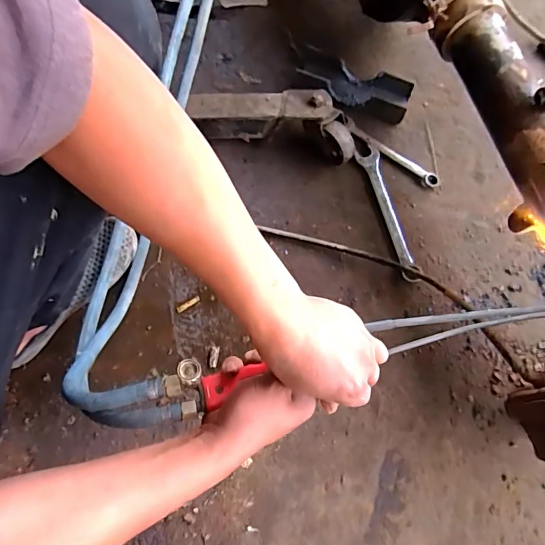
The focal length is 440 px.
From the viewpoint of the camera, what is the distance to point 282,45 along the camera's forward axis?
2.738 feet

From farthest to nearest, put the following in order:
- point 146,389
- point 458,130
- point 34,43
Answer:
point 458,130 > point 146,389 > point 34,43

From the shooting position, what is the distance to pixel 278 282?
0.347m

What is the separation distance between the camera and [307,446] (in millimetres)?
591

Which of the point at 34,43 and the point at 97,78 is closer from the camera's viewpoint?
the point at 34,43

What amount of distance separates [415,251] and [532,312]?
26.3cm

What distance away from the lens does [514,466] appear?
1.930 feet

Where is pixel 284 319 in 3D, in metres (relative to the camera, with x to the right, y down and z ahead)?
(0.009, 0.038, 0.343)

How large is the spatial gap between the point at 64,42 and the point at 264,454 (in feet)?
1.718

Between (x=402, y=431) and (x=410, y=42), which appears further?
(x=410, y=42)

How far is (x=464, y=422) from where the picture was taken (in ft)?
1.995

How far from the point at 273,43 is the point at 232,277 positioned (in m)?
0.670

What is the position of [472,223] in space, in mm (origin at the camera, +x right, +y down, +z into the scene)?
(324, -79, 710)

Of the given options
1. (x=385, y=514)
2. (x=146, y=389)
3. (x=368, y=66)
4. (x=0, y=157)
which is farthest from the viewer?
(x=368, y=66)

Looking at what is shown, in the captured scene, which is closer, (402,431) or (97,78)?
(97,78)

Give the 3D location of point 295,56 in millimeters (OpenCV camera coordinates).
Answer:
(42, -393, 820)

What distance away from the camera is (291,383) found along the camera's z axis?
1.200ft

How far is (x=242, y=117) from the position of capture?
705 mm

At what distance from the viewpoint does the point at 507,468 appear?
1.930 feet

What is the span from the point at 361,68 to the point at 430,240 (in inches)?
14.95

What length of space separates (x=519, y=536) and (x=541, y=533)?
2.9cm

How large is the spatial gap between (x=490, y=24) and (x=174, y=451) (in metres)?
0.650

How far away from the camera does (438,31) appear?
2.085 ft
